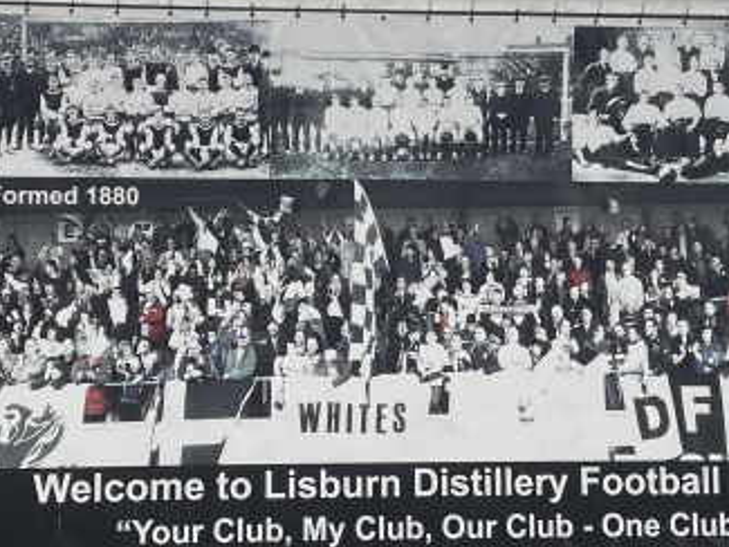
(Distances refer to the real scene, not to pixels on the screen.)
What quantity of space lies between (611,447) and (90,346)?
2.92 m

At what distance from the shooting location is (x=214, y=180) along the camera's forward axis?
294 inches

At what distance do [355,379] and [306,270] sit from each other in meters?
0.67

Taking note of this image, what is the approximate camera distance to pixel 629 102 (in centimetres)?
762

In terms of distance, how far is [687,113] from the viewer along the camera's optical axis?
7631 mm

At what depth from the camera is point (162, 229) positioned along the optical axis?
744 centimetres

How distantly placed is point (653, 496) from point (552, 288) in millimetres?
1289

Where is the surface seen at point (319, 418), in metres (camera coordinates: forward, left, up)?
(7.41, 0.25, -0.80)

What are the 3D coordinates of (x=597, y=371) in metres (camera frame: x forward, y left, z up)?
(7.48, -1.30, -0.54)

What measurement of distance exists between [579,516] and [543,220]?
1658 mm

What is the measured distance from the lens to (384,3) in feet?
25.0

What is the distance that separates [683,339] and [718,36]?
1743 mm

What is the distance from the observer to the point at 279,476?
7392 millimetres

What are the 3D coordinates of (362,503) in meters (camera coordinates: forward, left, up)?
(7.41, 0.01, -1.27)

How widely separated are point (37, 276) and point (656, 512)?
144 inches

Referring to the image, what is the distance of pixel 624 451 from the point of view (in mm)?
7466

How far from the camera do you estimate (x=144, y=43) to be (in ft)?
24.6

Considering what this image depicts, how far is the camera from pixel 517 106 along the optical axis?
7584 mm
